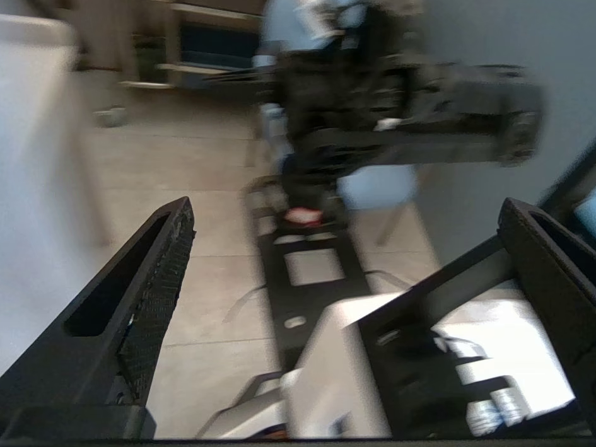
Quick check: how far is the spot at (239,186) from the spot at (181,116)? Give it in meters. Use a full sentence.
From the spot at (239,186) to the spot at (181,116) it is 0.56 m.
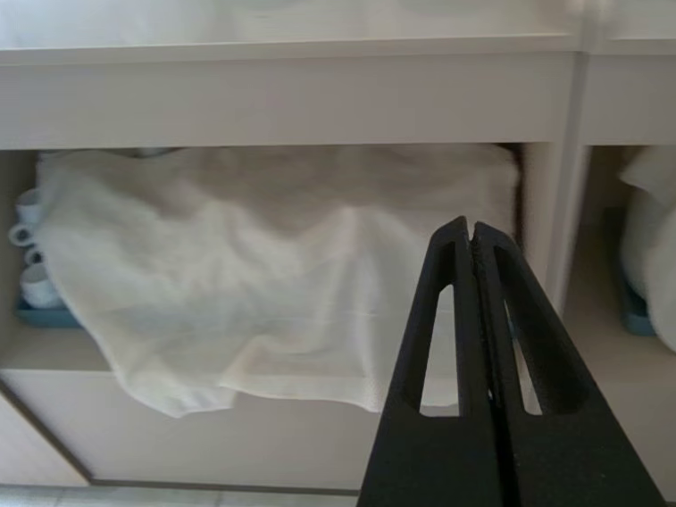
Quick check: how far is the spot at (115,103) from the spot at (309,183)? Give it in meters. Use a full sentence.
From the spot at (115,103) to the spot at (309,183) it is 0.31 m.
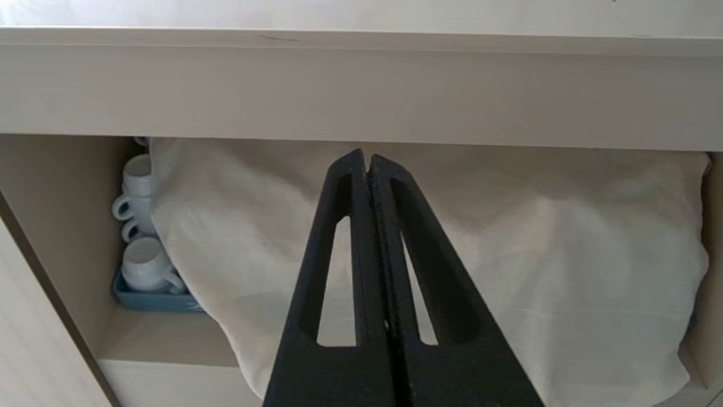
Quick check: how far is the spot at (13,167) from the spot at (617,288)? Give it in meters. Use a full sentence.
From the spot at (13,167) to the spot at (617,288) it is 0.73 m.
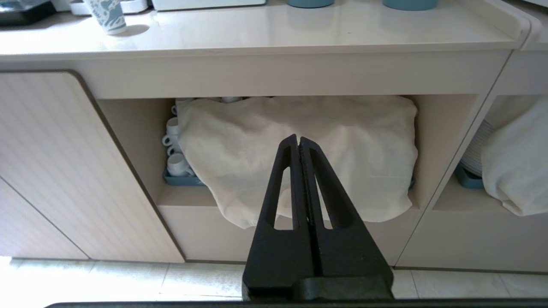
Quick check: how far is the spot at (157,79) from the spot at (439,246)? Give it in meters. Use a full sentence.
From the spot at (157,79) to the spot at (439,246) it is 1.02 m.
